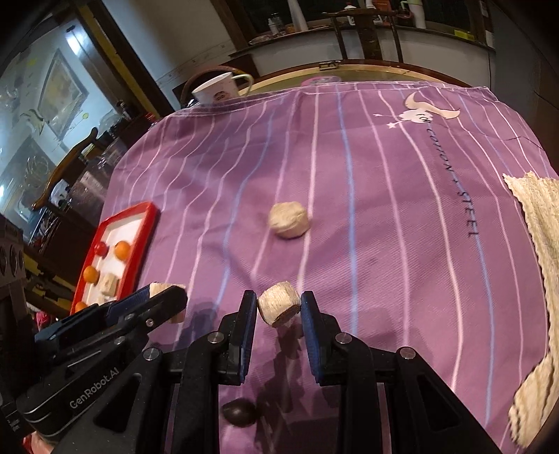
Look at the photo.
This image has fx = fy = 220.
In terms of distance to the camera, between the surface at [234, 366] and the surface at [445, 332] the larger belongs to the surface at [445, 332].
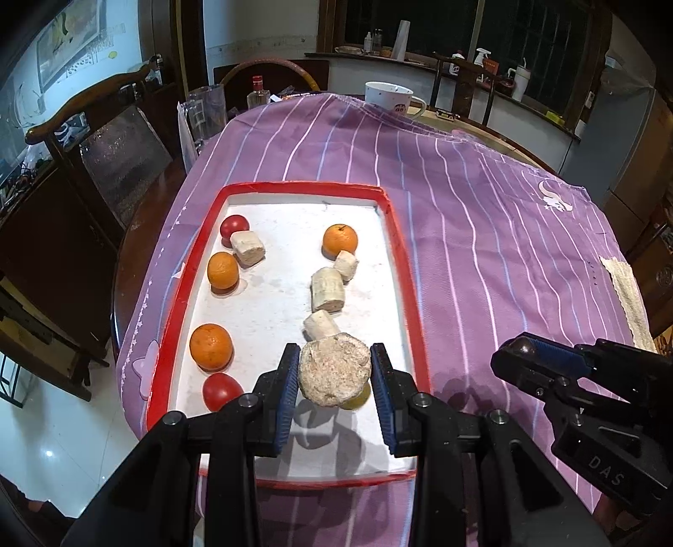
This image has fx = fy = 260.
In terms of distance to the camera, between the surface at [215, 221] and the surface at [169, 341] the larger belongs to the surface at [215, 221].
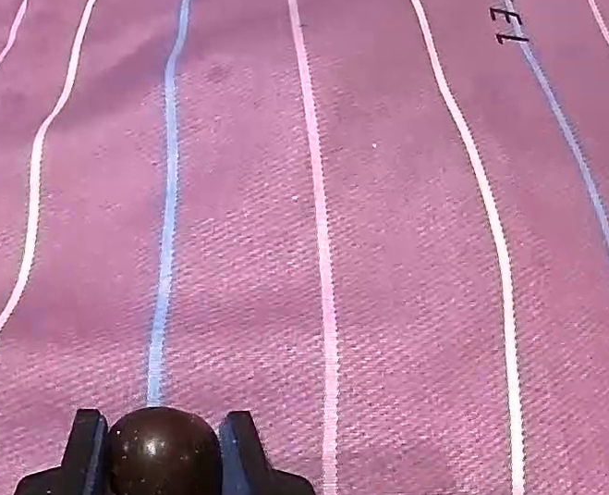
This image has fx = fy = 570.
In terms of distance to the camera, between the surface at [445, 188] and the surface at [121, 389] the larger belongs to the surface at [445, 188].
